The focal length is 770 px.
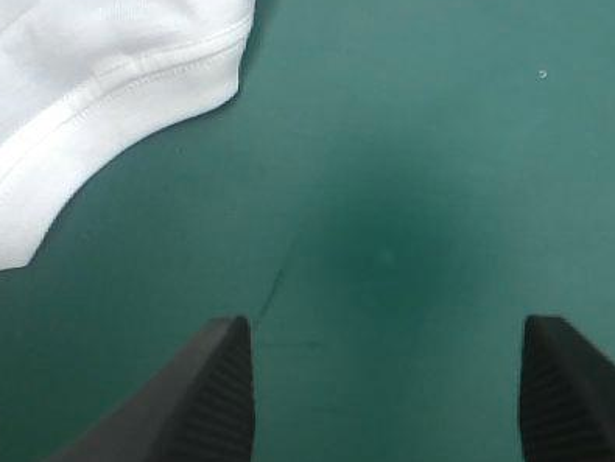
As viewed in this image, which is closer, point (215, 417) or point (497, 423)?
point (215, 417)

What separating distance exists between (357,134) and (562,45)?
0.251 ft

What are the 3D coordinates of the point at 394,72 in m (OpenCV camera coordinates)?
(0.030, -0.055, 0.259)

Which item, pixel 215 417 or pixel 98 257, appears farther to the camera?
pixel 98 257

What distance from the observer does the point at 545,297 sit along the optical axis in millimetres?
260

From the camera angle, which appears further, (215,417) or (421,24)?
(421,24)

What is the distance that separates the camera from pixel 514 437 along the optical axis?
26.5 cm

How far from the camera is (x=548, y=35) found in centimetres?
25.3

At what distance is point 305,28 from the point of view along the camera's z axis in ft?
0.856

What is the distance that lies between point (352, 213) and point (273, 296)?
0.040 meters

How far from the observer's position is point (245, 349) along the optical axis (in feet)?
0.388

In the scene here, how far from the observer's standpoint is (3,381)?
0.281 m

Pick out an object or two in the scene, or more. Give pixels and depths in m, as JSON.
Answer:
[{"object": "T-shirt", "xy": [31, 38], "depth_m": 0.253}]

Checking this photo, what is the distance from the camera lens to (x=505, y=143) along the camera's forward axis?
0.257m

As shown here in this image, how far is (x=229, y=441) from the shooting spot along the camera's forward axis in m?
0.110

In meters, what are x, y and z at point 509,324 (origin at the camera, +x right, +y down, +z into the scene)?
(0.069, 0.032, 0.262)

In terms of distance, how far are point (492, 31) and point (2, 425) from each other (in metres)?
0.216

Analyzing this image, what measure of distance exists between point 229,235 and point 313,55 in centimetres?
6.9
